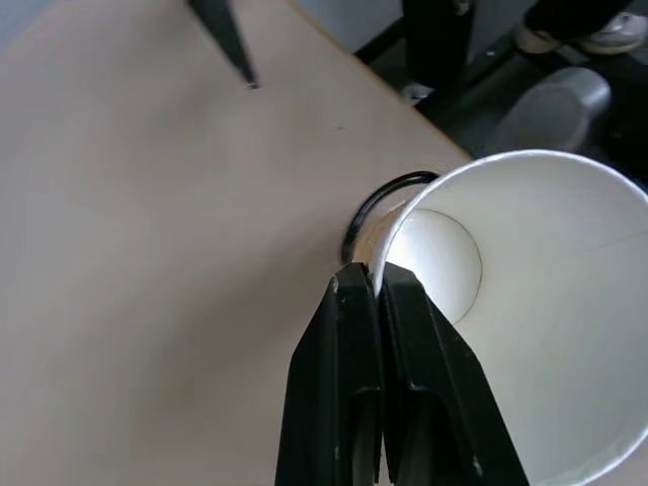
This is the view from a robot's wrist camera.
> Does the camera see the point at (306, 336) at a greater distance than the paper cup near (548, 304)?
No.
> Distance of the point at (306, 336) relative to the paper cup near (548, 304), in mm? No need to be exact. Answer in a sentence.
The actual distance between the paper cup near (548, 304) and the point at (306, 336) is close to 93 mm.
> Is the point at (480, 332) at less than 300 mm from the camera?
Yes.
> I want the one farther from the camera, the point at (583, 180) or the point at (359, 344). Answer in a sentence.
Seen from the camera, of the point at (583, 180) and the point at (359, 344) the further one is the point at (583, 180).
